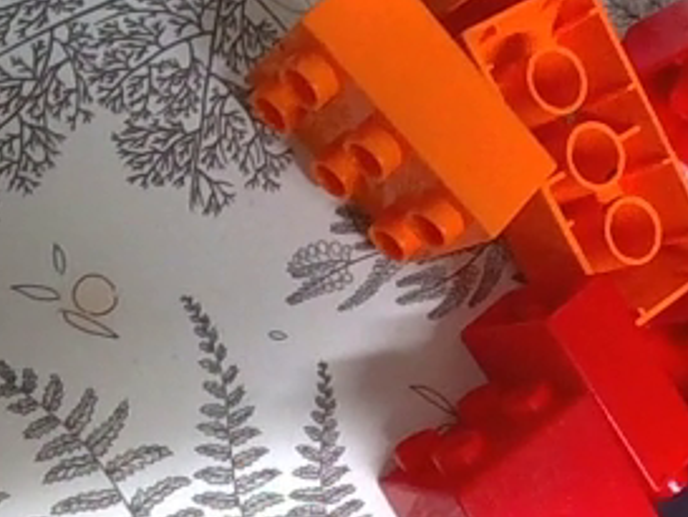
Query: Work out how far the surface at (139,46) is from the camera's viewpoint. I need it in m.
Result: It's about 0.179 meters away.
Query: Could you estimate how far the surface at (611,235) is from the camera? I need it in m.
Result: It's 0.192 meters away.
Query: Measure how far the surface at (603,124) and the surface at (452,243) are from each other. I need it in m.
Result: approx 0.041 meters
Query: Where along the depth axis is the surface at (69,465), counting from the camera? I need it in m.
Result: 0.164 meters from the camera.
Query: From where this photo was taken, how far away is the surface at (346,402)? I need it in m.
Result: I'd say 0.185 meters.
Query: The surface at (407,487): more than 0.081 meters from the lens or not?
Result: Yes.
